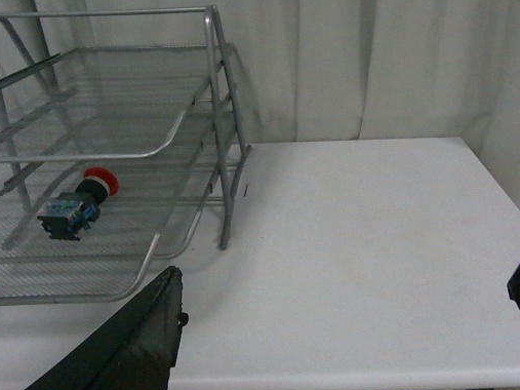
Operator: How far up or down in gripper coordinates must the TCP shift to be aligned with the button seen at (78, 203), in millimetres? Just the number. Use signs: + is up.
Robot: -163
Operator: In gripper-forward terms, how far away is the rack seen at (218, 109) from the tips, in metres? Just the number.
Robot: 0.396
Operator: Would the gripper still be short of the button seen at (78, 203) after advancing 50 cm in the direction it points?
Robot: Nope
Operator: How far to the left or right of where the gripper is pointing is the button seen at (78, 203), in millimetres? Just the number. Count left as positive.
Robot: 235
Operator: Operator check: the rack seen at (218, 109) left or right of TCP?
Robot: left
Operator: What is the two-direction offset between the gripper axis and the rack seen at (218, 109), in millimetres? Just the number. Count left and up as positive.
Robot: 107, -109
